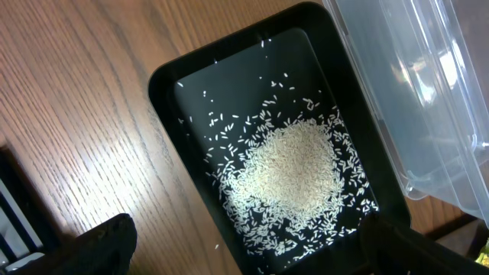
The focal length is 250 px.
Projected onto the approach axis, the distance from the fingertips to the black tray at x=302, y=53 comes to 8.3 inches.
The sideways and vertical offset from the gripper's axis to the black tray at x=302, y=53 is 2.4 inches to the right and 1.4 inches up.
